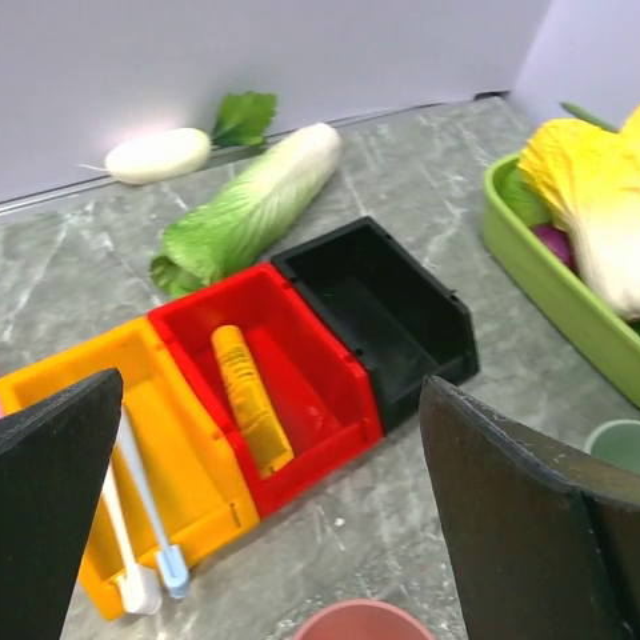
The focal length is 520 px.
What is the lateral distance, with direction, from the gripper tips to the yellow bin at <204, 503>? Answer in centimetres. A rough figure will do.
6 centimetres to the left, more or less.
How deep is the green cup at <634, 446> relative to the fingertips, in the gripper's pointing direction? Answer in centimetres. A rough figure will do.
Around 8 centimetres to go.
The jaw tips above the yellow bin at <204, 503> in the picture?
Yes.
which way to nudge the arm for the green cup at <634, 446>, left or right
Right for the green cup at <634, 446>.
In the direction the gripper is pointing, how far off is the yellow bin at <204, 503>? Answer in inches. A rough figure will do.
Roughly 3 inches.
